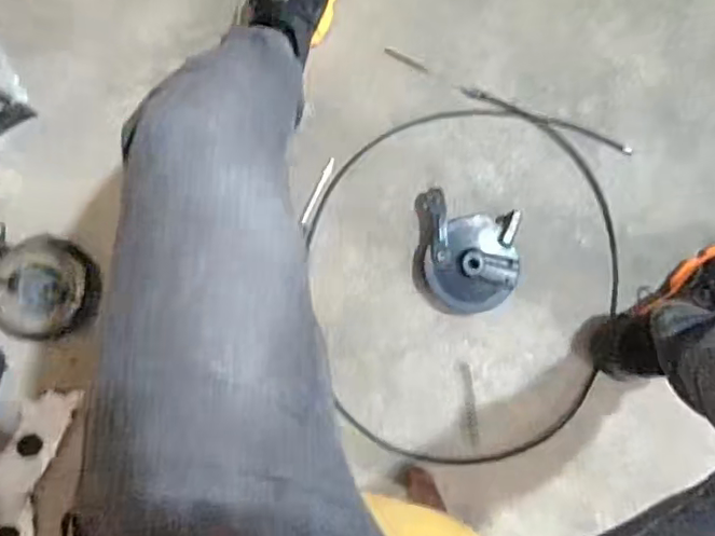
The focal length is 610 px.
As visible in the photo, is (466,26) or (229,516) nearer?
(229,516)

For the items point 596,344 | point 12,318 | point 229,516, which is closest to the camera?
point 229,516

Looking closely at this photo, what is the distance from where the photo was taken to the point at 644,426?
82.1 cm

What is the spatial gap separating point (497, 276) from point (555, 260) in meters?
0.104

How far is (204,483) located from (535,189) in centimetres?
63.9

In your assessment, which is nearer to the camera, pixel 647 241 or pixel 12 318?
pixel 12 318

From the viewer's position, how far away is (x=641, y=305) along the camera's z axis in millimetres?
825

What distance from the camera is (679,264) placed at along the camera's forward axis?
0.831 m

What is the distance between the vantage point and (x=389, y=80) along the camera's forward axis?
2.694 ft

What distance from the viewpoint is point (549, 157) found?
827mm

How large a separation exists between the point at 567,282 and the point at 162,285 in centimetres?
63.1

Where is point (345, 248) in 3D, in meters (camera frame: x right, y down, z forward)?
(-0.013, -0.028, 0.815)

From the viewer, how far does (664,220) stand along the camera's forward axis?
84.6 cm

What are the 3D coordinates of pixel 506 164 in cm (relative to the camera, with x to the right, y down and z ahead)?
(21.0, -14.6, 83.0)

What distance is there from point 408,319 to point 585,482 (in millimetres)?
330

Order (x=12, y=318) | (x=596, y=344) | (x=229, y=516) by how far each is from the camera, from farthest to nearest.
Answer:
(x=596, y=344) → (x=12, y=318) → (x=229, y=516)

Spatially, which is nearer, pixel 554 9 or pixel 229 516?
pixel 229 516

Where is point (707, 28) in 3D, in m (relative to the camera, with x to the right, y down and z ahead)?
(0.511, -0.348, 0.834)

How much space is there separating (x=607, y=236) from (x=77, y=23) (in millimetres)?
768

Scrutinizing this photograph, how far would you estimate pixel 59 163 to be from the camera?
0.829 meters

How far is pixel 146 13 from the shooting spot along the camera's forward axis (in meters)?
0.813

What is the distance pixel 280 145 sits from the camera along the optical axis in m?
0.401

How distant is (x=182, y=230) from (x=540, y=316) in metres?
0.609
